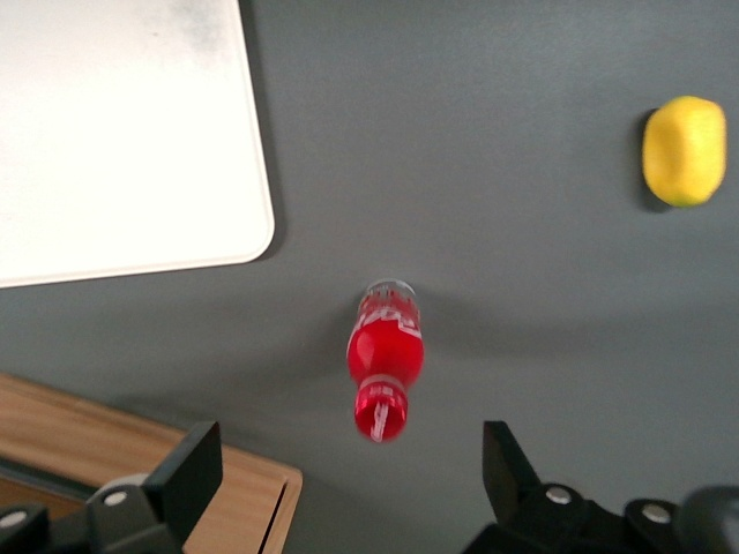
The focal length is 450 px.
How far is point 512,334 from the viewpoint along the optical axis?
40.6cm

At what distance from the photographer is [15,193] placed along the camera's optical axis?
387 millimetres

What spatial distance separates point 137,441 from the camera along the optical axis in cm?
41.0

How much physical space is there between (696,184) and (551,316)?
0.495ft

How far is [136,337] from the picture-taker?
1.371 feet

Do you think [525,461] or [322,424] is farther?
[322,424]

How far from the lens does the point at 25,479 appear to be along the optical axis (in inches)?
12.17

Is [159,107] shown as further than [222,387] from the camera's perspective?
No

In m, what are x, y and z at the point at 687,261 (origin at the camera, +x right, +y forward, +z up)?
(0.273, 0.384, 0.014)

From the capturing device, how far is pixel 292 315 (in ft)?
1.34

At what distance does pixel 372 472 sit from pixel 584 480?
213 millimetres

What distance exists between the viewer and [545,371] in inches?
16.27

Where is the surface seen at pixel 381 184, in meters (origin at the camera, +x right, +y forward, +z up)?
(0.006, 0.377, 0.079)

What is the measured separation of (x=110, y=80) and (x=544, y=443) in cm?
50.7

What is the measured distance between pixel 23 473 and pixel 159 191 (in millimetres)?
233

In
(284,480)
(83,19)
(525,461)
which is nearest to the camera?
(525,461)

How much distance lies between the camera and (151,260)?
0.40 m

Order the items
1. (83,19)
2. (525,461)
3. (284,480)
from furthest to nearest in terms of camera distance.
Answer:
(284,480)
(83,19)
(525,461)

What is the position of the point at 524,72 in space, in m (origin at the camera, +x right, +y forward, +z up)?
(0.119, 0.352, 0.164)

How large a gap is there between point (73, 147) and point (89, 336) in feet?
0.57

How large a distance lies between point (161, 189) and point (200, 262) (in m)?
0.07

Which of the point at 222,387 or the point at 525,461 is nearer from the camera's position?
the point at 525,461

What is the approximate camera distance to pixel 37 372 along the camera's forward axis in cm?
43.0
